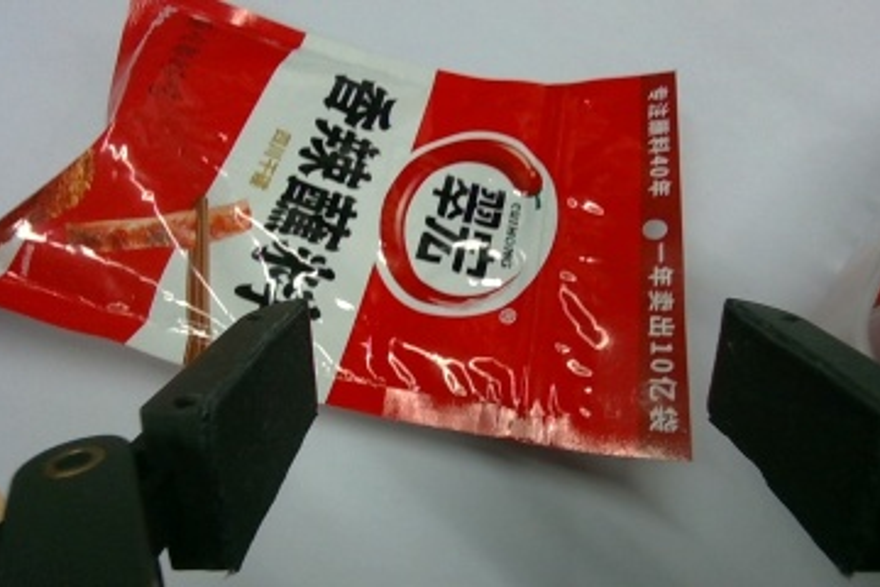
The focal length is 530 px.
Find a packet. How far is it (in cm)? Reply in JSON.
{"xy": [446, 201], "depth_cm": 19.7}
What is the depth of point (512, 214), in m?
0.193
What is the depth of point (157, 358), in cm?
15.9
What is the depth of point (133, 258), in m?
0.155
